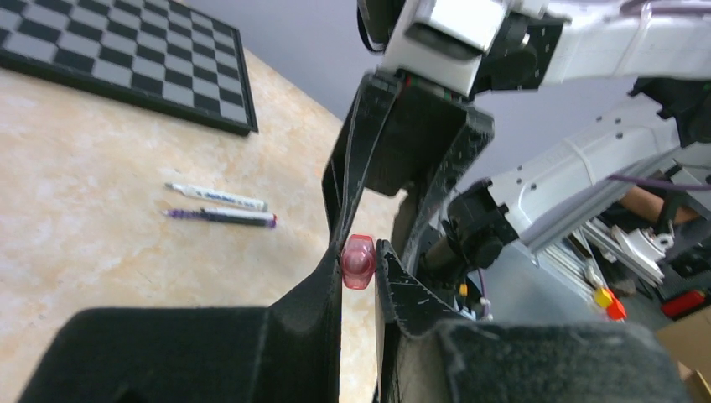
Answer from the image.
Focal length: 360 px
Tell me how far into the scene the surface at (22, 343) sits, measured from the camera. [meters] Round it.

0.23 meters.

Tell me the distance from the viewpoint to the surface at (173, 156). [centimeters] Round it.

42 centimeters.

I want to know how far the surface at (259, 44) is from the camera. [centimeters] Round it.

75 centimeters.

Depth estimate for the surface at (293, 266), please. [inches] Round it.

16 inches.

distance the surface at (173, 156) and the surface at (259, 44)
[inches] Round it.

17 inches.

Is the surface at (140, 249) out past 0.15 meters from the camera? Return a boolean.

True

